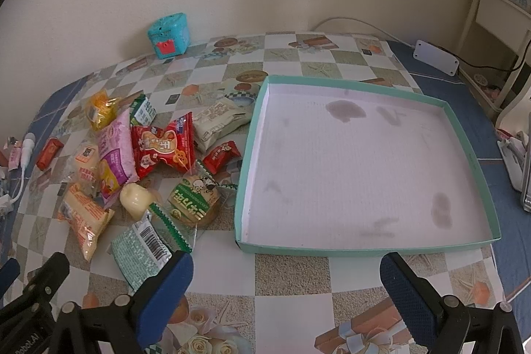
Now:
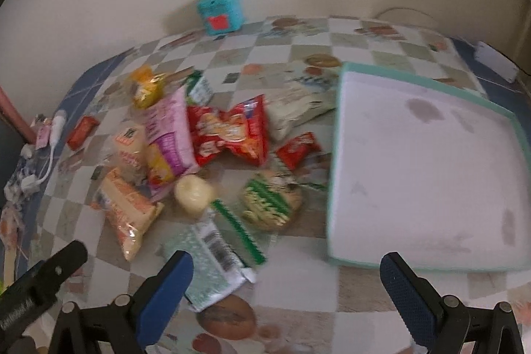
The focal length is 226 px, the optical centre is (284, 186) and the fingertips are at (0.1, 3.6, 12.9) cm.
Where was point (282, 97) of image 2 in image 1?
[210, 113]
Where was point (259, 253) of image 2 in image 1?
[187, 245]
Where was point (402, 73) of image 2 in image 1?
[324, 80]
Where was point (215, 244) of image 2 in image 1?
[149, 238]
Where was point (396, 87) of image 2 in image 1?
[317, 92]
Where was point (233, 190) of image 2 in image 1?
[166, 195]
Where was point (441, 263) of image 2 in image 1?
[361, 248]
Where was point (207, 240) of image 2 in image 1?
[143, 234]
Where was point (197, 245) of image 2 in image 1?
[136, 239]
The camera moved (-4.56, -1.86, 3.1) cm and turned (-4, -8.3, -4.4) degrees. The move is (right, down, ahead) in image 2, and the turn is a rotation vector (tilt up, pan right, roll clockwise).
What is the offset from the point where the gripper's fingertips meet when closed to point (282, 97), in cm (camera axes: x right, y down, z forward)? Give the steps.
Match in image 1: (210, 113)
Lens distortion: too large to triangulate
Estimated depth ≈ 23.7 cm
Right of the camera ≈ -0.2 cm
Down from the camera ≈ -9.9 cm
Offset = (right, down, depth) − fingertips = (-0.2, -9.9, 23.7) − (0.1, 3.6, 12.9) = (-0.3, -13.5, 10.8) cm
Between the fingers? no
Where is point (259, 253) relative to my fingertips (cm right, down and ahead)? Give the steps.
Match in image 1: (187, 245)
Lens distortion: too large to triangulate
Estimated depth ≈ 17.3 cm
Right of the camera ≈ -2.0 cm
Down from the camera ≈ 5.3 cm
Offset = (right, down, depth) − fingertips = (-2.0, 5.3, 17.3) − (0.1, 3.6, 12.9) = (-2.1, 1.7, 4.4) cm
Between the fingers? no
